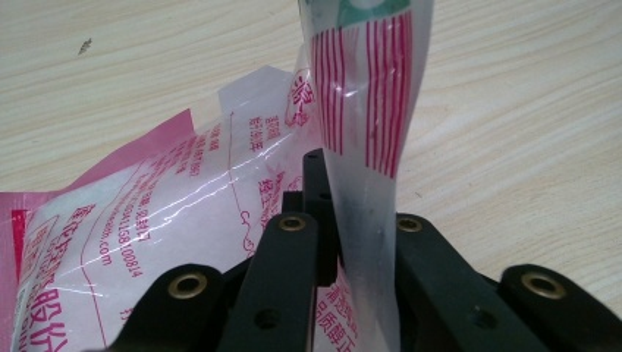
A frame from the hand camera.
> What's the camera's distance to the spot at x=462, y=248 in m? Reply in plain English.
Roughly 0.136 m from the viewpoint.
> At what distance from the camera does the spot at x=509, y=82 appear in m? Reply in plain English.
I'd say 0.179 m.
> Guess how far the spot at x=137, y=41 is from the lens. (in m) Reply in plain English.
Approximately 0.215 m.
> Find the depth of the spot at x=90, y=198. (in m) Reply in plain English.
It's about 0.155 m away.
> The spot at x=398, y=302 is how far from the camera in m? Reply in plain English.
About 0.066 m from the camera.
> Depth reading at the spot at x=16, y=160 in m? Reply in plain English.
The camera is 0.171 m from the spot at x=16, y=160.
